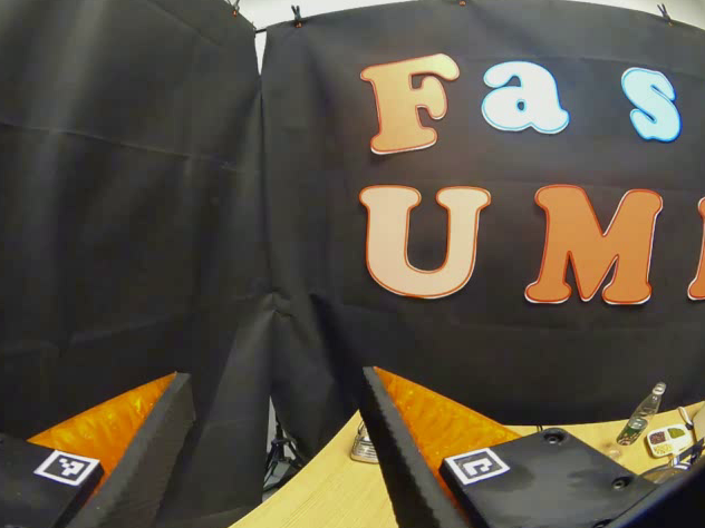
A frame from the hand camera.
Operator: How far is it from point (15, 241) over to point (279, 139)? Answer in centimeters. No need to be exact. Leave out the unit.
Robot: 86
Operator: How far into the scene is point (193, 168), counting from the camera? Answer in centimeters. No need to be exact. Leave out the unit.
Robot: 72
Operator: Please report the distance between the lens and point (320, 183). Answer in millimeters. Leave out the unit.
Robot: 1038
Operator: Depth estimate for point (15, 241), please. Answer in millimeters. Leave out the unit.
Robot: 315
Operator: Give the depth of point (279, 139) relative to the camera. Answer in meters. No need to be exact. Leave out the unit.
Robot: 1.03
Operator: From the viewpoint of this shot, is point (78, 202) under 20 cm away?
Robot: nope
